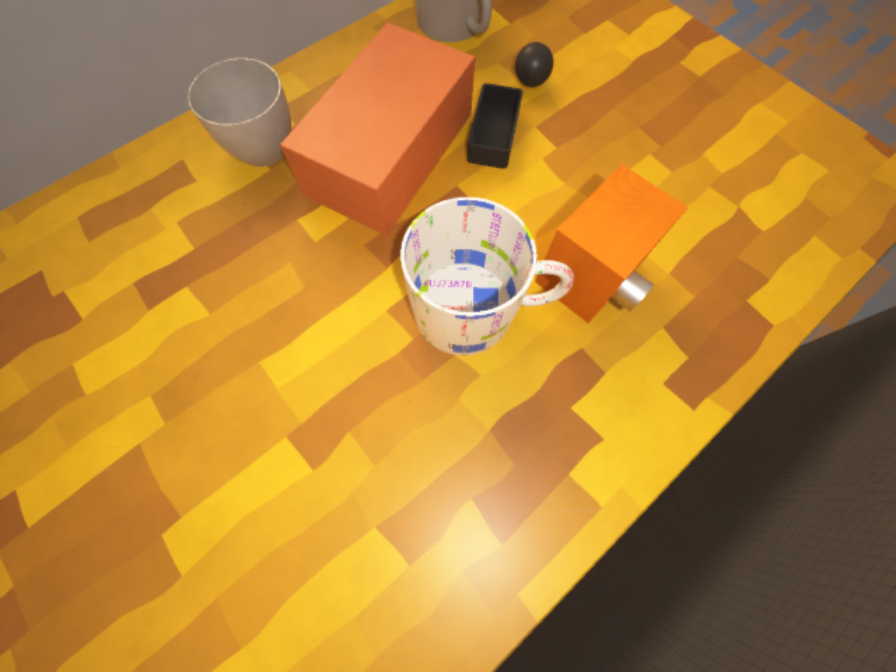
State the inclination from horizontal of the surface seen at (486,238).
88 degrees
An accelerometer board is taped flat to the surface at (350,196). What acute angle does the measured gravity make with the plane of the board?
0 degrees
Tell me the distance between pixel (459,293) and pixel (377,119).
173 millimeters
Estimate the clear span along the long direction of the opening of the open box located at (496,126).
82 millimeters
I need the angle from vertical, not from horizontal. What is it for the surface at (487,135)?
90 degrees
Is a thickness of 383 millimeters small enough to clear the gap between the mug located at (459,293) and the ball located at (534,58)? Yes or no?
no
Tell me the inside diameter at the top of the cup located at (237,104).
82 millimeters
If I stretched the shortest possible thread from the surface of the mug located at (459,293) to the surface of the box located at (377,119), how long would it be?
60 millimeters
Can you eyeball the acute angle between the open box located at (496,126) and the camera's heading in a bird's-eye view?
11 degrees
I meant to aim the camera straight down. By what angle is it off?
20 degrees
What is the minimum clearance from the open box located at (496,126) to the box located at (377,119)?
7 millimeters
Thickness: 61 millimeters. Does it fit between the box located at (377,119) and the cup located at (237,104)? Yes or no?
no
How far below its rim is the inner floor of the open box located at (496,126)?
22 millimeters
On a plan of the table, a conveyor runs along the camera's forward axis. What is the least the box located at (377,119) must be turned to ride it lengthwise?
27 degrees
